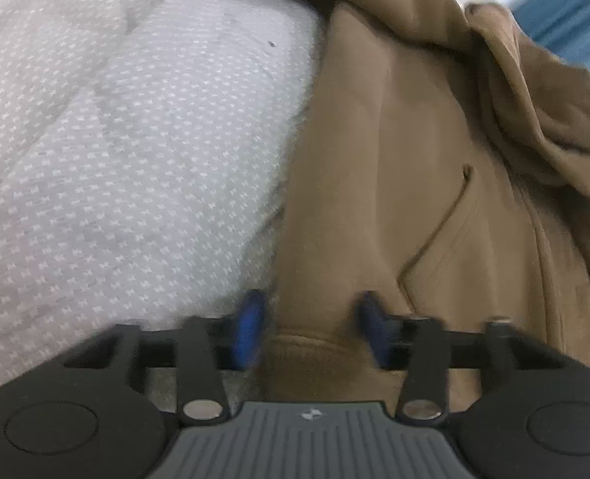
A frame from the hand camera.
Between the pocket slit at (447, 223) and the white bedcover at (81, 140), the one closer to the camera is the white bedcover.
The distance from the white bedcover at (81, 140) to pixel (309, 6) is 9.6 inches.
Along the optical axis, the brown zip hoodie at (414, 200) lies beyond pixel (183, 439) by 7.3 inches.
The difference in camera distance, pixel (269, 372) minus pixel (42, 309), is 1.2 inches.
